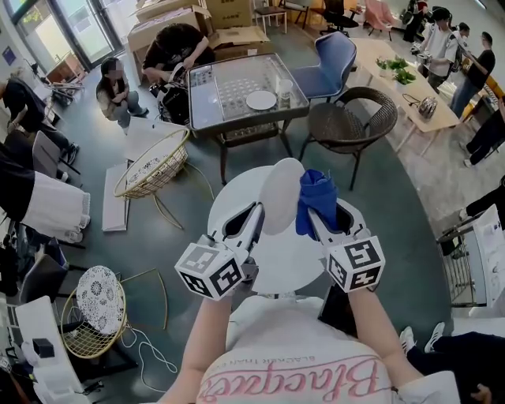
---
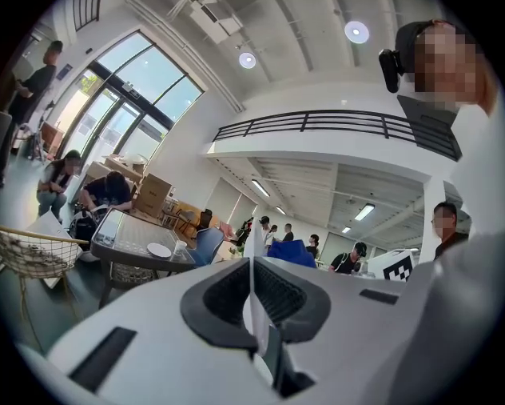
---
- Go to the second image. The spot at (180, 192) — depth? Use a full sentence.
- The estimated depth of the spot at (180, 192) from the camera is 3.66 metres.
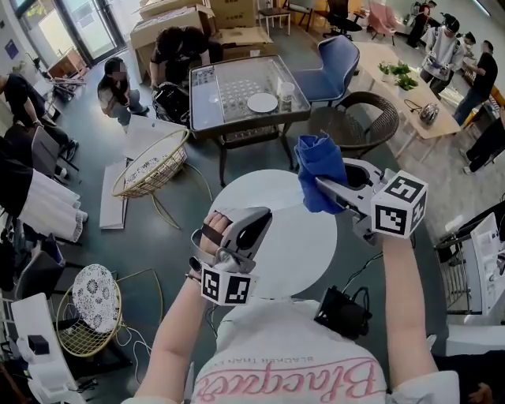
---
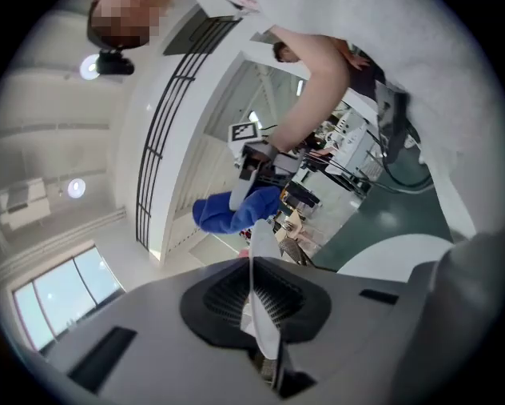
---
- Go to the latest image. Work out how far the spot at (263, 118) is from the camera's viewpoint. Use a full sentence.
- The distance between the lens and the spot at (263, 118) is 3.74 metres.
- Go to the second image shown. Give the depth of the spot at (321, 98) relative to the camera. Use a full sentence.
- The distance from the camera to the spot at (321, 98) is 2.25 metres.
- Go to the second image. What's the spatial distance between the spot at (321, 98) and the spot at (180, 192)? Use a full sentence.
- Taking depth into account, the spot at (321, 98) and the spot at (180, 192) are 4.99 metres apart.
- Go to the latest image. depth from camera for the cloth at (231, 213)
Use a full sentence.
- The distance from the camera to the cloth at (231, 213) is 0.20 metres.
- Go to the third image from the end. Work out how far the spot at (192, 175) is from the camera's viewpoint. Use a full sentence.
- The spot at (192, 175) is at a depth of 3.85 metres.
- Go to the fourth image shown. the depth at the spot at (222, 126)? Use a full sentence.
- The spot at (222, 126) is at a depth of 2.39 metres.
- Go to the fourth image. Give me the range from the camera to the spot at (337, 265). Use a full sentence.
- The estimated depth of the spot at (337, 265) from the camera is 1.14 metres.
